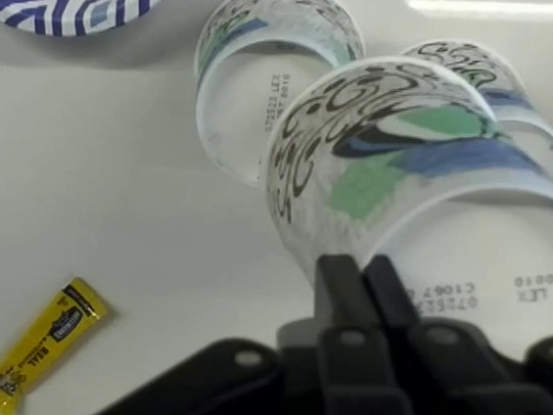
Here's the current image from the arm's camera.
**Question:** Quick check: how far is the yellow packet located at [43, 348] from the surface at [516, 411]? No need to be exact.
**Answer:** 39 centimetres

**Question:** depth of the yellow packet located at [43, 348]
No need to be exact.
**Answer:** 44 centimetres

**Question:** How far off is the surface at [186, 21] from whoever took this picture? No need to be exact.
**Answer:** 39 centimetres

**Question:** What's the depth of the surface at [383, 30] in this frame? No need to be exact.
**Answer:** 39 centimetres

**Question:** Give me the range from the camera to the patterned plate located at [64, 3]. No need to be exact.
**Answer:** 36 centimetres

